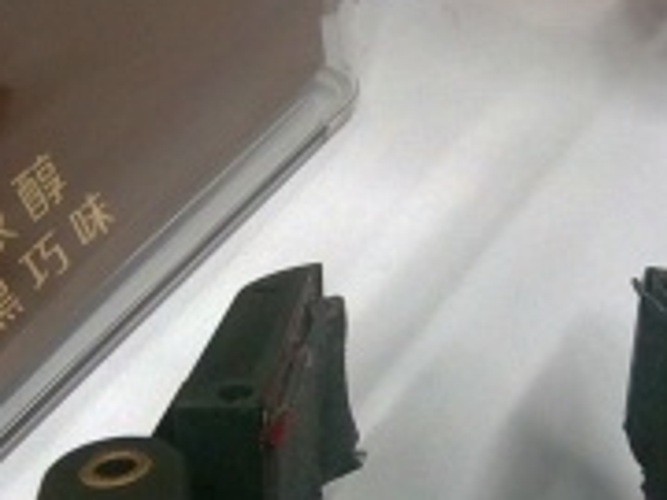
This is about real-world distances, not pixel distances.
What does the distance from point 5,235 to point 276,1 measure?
5.7 centimetres

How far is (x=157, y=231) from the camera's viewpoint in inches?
5.10

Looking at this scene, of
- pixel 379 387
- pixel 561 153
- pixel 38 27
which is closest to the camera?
pixel 38 27

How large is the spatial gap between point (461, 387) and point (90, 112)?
0.212 feet

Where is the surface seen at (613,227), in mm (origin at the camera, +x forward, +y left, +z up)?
(136, -49, 4)

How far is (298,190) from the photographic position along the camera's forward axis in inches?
5.79

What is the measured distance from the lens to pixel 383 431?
116 millimetres

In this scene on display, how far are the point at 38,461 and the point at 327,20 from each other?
0.088 meters

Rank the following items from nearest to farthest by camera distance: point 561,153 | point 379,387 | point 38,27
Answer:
point 38,27 < point 379,387 < point 561,153

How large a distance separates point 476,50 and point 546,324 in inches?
2.66

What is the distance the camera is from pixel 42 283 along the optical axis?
0.371ft

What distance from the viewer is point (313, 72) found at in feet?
0.492

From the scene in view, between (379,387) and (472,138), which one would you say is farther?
(472,138)

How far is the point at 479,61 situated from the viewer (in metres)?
0.165

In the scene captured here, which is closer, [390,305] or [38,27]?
[38,27]

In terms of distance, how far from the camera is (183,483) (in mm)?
67

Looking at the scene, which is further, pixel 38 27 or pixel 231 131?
pixel 231 131

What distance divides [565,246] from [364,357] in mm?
40

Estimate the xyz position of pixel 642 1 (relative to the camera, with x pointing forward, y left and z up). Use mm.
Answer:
(173, -68, 54)

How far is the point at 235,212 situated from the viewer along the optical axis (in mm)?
142

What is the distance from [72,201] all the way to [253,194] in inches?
1.54

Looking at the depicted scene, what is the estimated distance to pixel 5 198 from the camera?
103 mm

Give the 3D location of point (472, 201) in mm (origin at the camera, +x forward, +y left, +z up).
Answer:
(142, -25, 8)
